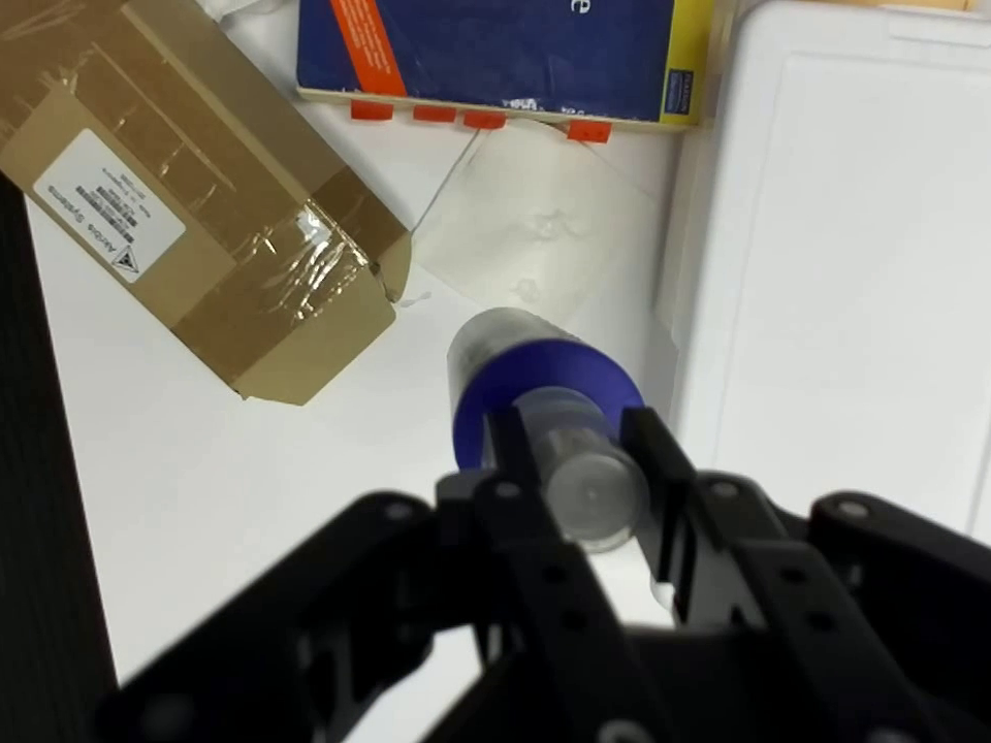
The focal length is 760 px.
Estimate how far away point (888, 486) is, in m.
0.446
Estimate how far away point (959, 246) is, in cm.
40.8
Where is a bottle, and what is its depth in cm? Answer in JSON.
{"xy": [534, 365], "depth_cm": 18.8}
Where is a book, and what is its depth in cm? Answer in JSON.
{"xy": [504, 54], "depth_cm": 44.0}
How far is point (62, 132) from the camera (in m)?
0.425
